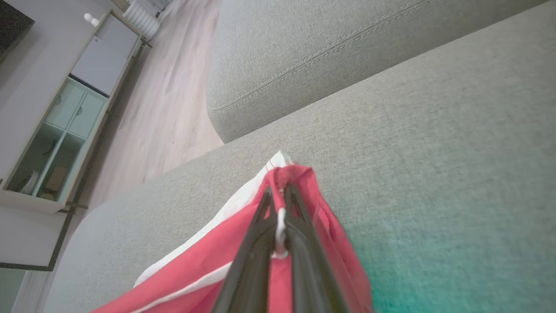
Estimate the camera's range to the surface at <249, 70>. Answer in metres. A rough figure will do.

0.33 metres

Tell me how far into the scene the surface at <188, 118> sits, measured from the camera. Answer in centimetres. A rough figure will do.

119 centimetres

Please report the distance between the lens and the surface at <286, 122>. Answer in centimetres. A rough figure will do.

21 centimetres

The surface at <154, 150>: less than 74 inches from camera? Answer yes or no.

yes

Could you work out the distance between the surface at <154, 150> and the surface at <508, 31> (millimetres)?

1457 millimetres

